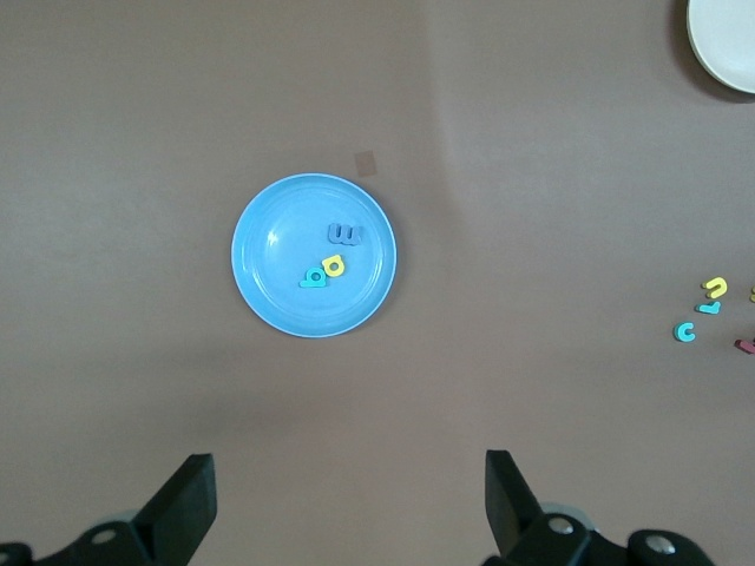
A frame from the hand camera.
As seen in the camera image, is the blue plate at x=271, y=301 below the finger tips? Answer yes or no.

no

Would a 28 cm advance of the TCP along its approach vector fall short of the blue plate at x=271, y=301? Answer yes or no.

yes

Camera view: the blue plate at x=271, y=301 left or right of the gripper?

left

